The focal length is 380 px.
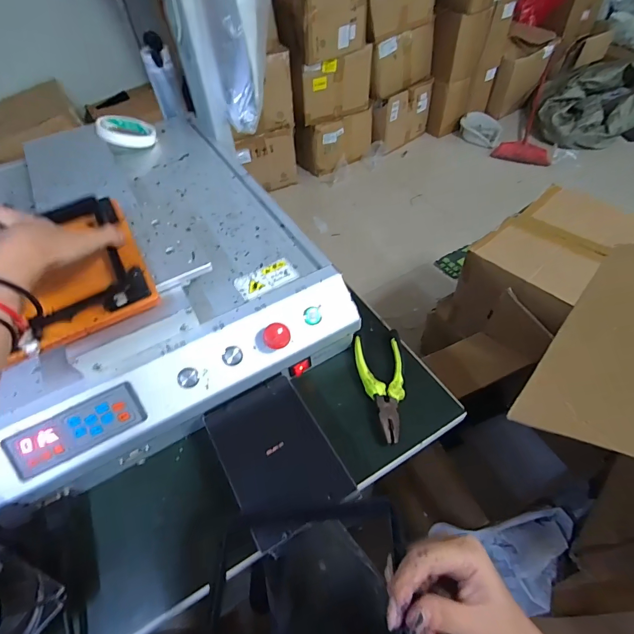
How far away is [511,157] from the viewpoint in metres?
2.186

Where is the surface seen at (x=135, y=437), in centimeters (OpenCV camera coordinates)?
(-18.0, 11.9, 37.3)

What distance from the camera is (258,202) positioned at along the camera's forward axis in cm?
54.6

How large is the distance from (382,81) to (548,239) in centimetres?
153.8

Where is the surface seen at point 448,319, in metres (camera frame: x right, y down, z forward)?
(0.400, 0.008, 1.145)

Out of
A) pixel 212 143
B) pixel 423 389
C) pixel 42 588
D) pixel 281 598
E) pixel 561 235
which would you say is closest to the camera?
pixel 42 588

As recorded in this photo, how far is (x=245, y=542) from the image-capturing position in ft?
1.103

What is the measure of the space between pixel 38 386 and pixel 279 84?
70.24 inches

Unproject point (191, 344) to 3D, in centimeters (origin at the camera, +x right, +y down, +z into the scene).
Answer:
(-13.1, 2.8, 39.5)

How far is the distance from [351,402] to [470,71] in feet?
7.913

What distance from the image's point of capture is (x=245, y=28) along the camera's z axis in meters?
0.536

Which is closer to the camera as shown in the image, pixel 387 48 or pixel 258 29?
pixel 258 29

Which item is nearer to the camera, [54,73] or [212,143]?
[212,143]

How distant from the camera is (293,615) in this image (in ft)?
1.563

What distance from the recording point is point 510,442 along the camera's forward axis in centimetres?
81.1

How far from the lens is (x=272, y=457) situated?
1.251ft

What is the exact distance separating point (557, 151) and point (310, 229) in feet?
4.797

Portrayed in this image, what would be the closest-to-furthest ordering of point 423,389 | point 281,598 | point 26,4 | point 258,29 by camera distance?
point 423,389 → point 281,598 → point 258,29 → point 26,4

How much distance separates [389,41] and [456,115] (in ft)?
2.211

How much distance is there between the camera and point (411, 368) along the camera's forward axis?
48.3 cm

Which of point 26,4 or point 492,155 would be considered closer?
point 26,4

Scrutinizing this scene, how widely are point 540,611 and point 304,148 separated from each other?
205.1cm

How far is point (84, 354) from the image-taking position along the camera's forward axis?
36.0cm
